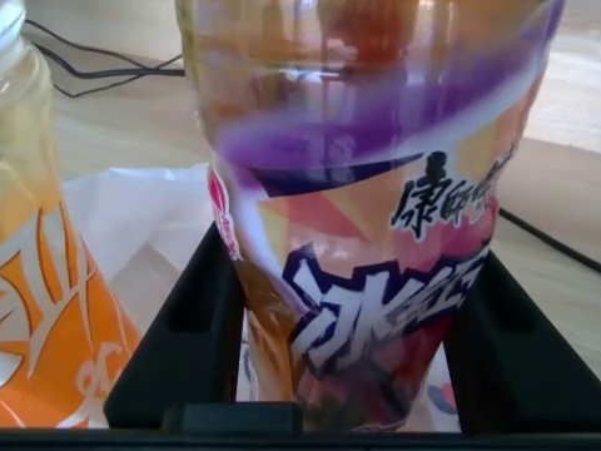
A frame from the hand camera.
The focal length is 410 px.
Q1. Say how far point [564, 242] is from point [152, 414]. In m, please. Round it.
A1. roughly 0.27 m

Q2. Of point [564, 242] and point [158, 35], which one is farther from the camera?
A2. point [158, 35]

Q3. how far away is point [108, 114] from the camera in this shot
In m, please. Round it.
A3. roughly 0.35 m

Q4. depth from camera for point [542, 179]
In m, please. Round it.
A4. roughly 0.30 m

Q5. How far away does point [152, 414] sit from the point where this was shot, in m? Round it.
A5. roughly 0.06 m

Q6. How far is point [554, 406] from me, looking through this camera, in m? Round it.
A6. roughly 0.06 m

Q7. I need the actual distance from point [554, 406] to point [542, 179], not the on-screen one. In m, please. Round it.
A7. roughly 0.29 m

